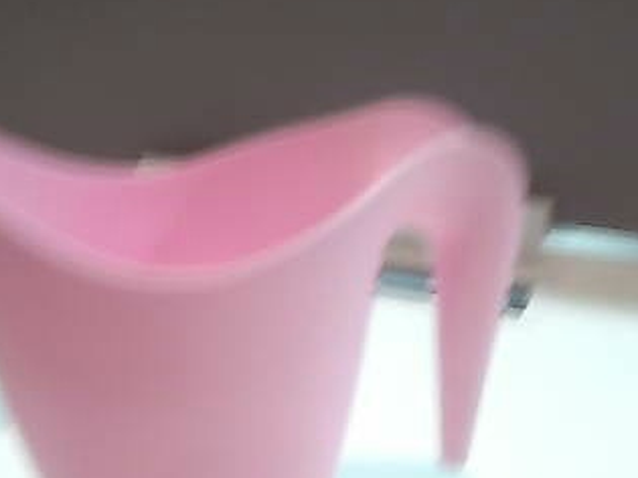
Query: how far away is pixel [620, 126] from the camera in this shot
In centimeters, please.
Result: approx. 74 cm
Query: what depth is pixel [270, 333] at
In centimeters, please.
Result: approx. 29 cm
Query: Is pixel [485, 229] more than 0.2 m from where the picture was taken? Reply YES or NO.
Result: YES
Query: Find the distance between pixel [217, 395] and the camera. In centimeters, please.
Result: approx. 29 cm
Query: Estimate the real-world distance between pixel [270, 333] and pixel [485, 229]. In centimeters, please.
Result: approx. 11 cm
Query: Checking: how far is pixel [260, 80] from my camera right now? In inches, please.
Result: approx. 32 in
